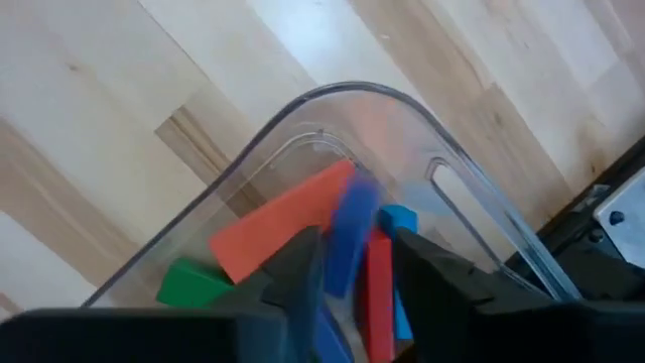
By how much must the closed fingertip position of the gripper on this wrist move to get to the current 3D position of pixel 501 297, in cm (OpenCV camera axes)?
(2.2, 0.3, -4.8)

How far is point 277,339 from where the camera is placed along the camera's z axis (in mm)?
57

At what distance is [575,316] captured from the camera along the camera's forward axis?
0.04 m

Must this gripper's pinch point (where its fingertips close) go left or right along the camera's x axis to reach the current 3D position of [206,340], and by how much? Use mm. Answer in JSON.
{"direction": "left", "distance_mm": 24}

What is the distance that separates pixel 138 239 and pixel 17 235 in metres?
0.06

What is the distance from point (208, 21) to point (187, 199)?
99 millimetres

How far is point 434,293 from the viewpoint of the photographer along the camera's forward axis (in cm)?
7.5

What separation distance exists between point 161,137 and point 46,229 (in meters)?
0.08

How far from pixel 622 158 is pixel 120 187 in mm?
320

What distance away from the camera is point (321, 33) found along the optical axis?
0.18m

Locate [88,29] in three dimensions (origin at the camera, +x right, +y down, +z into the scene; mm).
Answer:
(-126, -80, 169)

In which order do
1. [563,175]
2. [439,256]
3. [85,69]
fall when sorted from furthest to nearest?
[563,175], [85,69], [439,256]

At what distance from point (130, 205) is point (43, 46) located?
0.09m

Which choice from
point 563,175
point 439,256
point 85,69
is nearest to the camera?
point 439,256

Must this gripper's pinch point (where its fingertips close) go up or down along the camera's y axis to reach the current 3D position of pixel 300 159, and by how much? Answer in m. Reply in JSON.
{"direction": "up", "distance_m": 0.032}

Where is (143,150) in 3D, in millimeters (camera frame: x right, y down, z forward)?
(-103, -18, 182)

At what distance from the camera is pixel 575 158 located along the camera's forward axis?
218 millimetres

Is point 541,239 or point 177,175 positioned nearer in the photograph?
point 177,175

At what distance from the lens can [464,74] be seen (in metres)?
0.20

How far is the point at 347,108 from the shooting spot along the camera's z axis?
19.3 cm

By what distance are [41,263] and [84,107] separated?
0.305ft

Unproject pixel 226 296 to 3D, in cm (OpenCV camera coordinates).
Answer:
(-2.0, 2.2, 6.3)

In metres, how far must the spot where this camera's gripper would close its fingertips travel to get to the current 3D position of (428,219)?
0.12

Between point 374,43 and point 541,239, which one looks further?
point 541,239

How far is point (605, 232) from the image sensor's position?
204mm

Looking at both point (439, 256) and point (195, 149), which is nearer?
point (439, 256)

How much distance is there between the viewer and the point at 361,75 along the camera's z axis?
0.627 ft
